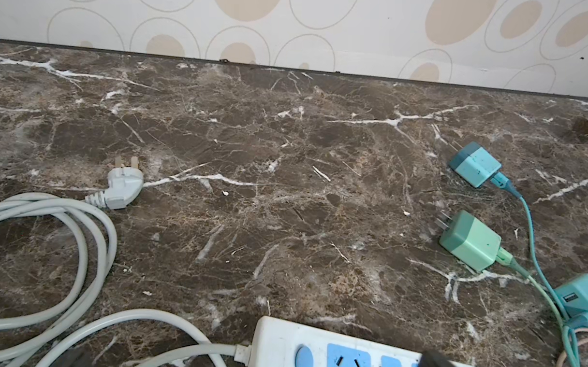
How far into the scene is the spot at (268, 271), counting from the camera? approximately 30.0 cm
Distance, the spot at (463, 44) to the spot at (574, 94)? approximately 31.0 cm
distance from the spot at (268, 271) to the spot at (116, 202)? approximately 15.2 cm
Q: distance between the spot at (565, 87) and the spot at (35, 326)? approximately 90.6 cm
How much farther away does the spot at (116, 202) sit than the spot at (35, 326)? approximately 6.2 cm
